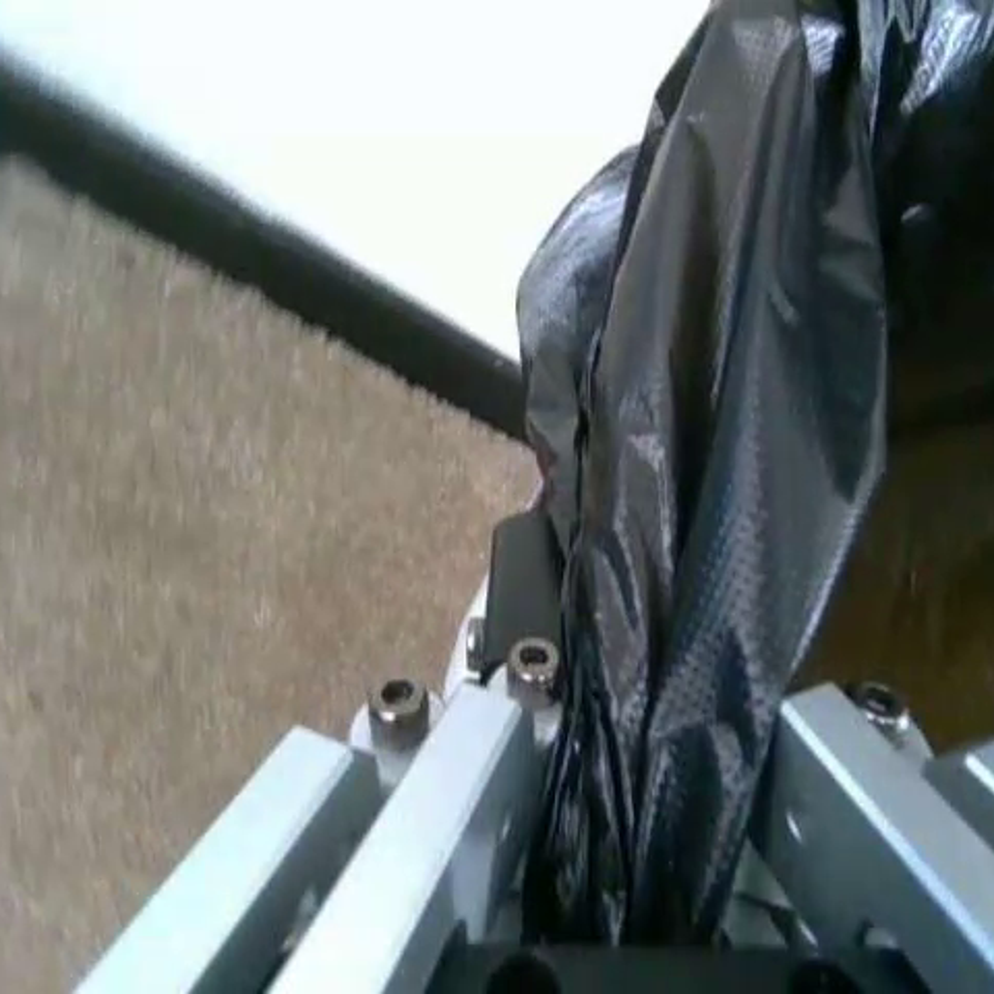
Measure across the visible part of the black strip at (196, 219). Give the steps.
True size ~ 4.0 cm
Edges: (180, 248), (215, 189)
Size in pixels = sqrt((215 - 180)**2 + (248 - 189)**2) = 69 px
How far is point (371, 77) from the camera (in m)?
0.328
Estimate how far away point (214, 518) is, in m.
0.373
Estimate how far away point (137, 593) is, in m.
0.340
